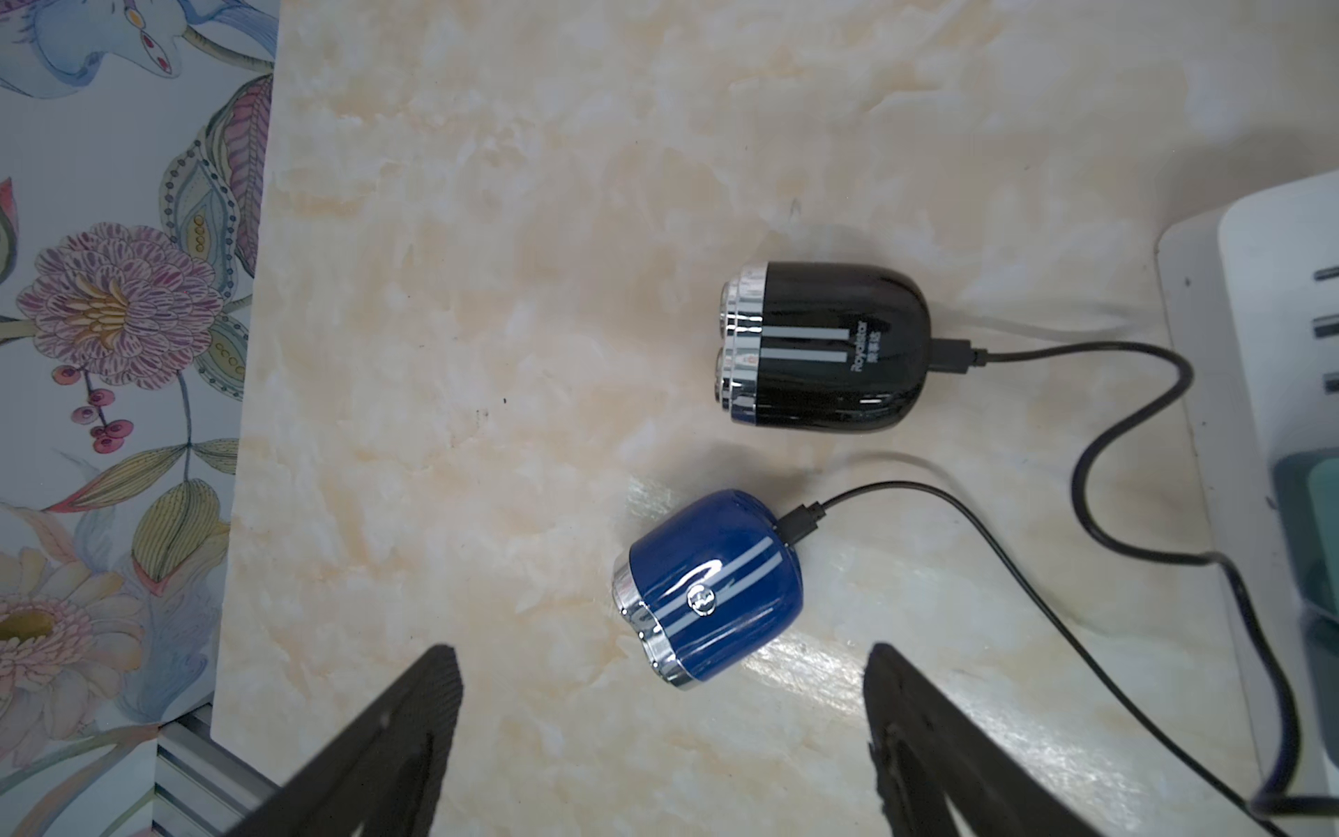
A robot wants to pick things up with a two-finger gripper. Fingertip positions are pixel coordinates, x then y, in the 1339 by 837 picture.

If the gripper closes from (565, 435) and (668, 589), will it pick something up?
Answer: No

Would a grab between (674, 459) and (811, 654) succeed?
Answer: Yes

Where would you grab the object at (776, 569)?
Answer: [[679, 474], [792, 647]]

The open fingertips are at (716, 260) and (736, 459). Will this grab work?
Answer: Yes

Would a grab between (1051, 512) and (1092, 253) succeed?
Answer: No

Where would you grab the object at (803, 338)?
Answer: [[815, 466], [853, 235]]

